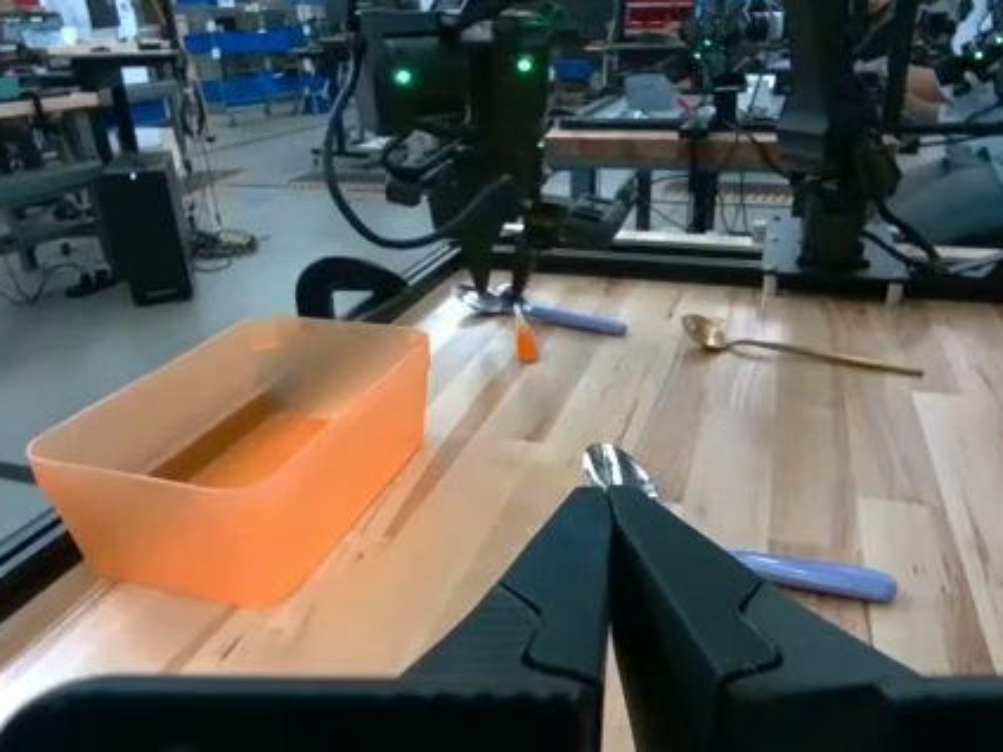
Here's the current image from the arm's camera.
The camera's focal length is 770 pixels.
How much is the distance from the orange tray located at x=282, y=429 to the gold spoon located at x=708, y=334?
32.1 cm
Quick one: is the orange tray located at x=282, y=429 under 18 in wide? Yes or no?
yes
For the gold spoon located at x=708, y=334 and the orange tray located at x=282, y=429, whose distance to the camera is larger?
the gold spoon
